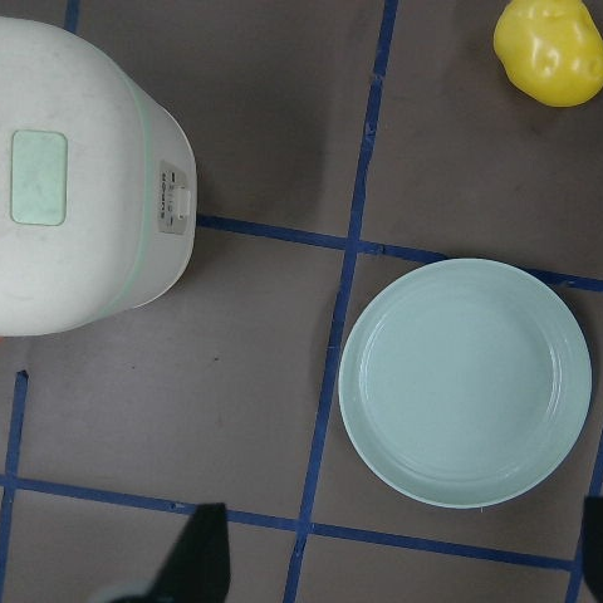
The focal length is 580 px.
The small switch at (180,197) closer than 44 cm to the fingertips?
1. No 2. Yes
2. Yes
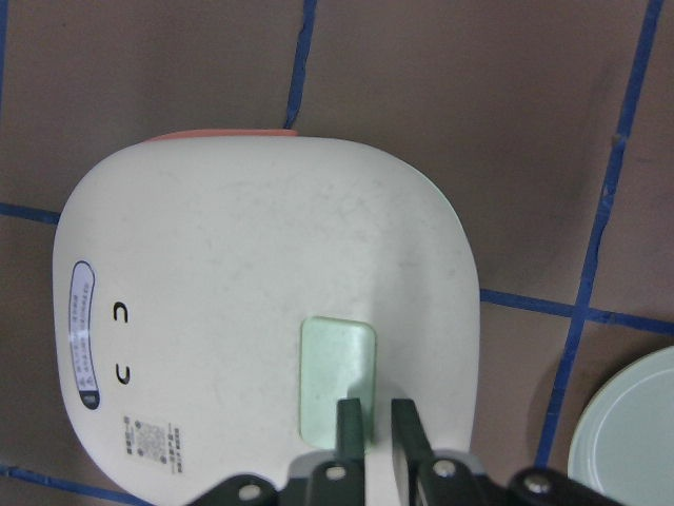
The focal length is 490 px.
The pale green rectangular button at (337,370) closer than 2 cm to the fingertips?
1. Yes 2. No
2. No
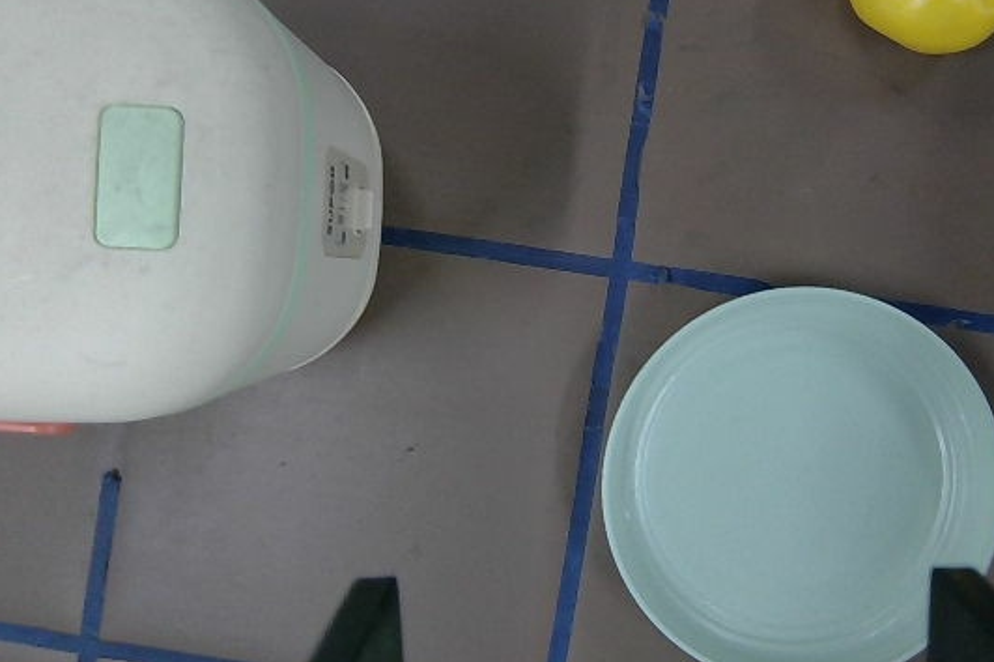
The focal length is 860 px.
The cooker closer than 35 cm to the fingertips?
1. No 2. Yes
2. Yes
